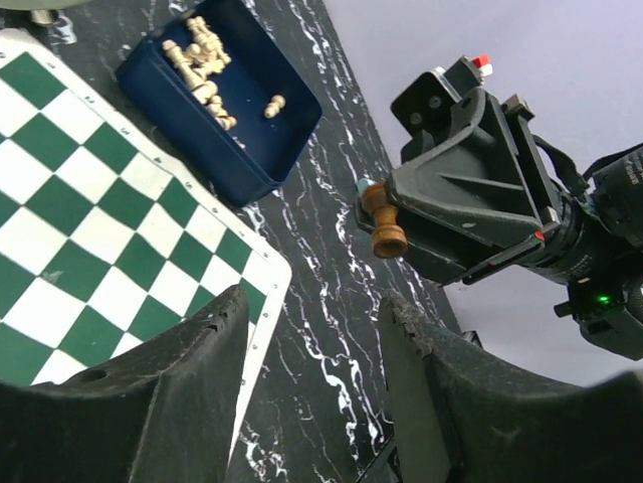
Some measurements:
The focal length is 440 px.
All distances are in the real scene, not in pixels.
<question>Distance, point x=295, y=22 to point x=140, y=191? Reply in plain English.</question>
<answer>The actual distance between point x=295, y=22 and point x=140, y=191 is close to 466 mm.</answer>
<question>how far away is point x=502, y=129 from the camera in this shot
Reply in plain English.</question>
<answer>By my estimate, point x=502, y=129 is 237 mm from the camera.</answer>
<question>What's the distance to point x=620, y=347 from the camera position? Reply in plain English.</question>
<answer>The distance from the camera to point x=620, y=347 is 298 mm.</answer>
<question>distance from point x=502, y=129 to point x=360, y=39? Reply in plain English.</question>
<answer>Measured in 3D, the distance from point x=502, y=129 to point x=360, y=39 is 658 mm.</answer>
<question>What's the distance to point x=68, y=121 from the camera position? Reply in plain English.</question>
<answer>In this image, the depth of point x=68, y=121 is roughly 351 mm.</answer>
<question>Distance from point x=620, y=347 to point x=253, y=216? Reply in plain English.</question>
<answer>A straight line from point x=253, y=216 to point x=620, y=347 would be 351 mm long.</answer>
